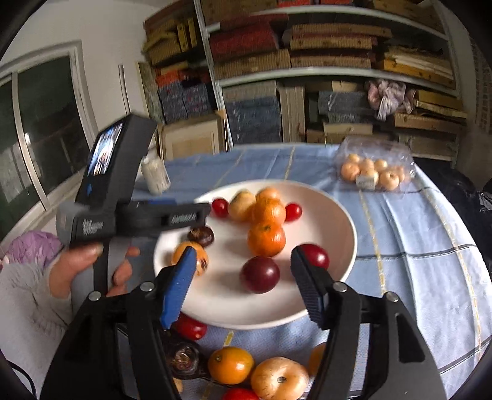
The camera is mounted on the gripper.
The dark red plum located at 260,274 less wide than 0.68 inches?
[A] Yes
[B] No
[B] No
